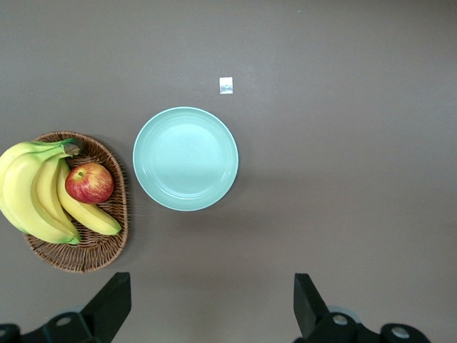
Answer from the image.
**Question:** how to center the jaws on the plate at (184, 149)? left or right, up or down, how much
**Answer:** 7.9 centimetres left / 7.7 centimetres up.

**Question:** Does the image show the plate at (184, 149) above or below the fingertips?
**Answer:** Above.

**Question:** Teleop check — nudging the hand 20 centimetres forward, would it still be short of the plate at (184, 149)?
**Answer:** Yep.

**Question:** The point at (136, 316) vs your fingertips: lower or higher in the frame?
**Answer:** Lower.

